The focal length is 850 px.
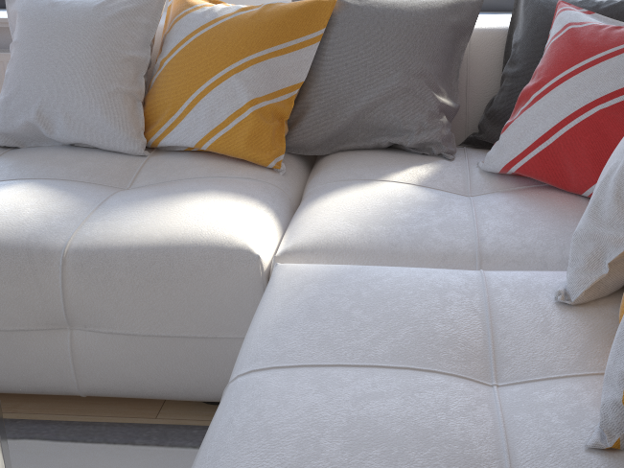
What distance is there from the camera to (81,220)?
1863 mm

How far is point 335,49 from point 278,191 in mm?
442

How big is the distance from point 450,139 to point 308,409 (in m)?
1.23

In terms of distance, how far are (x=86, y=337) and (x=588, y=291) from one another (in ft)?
3.34

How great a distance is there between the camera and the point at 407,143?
2.19 m

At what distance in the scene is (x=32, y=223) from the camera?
1840 millimetres

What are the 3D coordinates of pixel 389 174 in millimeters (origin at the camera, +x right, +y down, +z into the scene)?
(189, -146, 2060)

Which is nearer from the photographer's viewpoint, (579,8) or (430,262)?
(430,262)

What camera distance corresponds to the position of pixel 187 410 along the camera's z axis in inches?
75.8

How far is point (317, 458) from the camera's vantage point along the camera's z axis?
1.05 metres

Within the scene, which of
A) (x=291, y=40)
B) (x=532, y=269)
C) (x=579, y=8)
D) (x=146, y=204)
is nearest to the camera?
(x=532, y=269)

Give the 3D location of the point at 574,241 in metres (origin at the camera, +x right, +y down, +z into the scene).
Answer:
(0.44, 0.01, 1.41)

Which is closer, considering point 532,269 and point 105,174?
point 532,269

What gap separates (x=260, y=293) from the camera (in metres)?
1.71

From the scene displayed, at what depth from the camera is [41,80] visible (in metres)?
2.28

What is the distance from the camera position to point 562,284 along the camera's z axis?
1.43 meters

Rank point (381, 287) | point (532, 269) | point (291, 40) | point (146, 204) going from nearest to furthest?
point (381, 287)
point (532, 269)
point (146, 204)
point (291, 40)

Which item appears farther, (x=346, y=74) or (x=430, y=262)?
(x=346, y=74)

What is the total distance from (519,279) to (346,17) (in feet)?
3.35

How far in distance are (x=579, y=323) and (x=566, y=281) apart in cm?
10

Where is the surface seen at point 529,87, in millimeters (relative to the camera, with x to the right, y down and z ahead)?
(515, -346, 1973)

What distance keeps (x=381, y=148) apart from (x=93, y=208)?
2.51 feet

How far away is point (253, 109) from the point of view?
7.04ft
